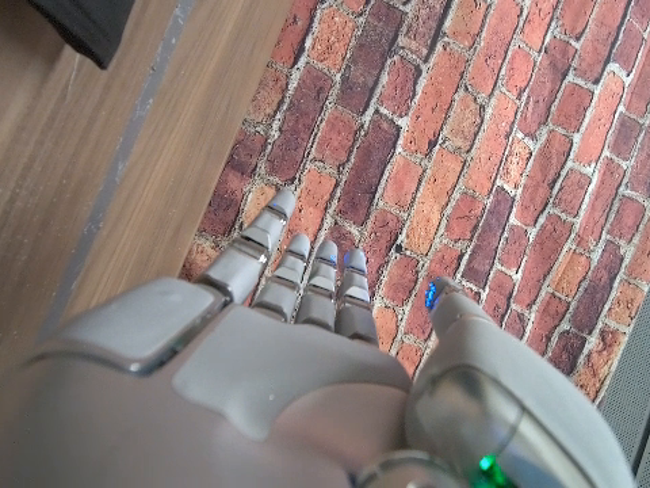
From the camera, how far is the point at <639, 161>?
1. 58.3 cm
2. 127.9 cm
1
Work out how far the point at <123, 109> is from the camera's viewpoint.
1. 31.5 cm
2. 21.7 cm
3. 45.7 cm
2
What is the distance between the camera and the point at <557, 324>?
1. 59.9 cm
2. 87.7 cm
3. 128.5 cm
1
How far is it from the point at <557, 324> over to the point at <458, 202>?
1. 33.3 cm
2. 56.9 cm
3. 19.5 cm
1
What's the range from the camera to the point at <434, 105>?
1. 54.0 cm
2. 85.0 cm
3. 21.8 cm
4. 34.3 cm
1
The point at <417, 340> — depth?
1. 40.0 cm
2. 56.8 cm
2
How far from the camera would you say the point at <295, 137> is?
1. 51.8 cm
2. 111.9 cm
1
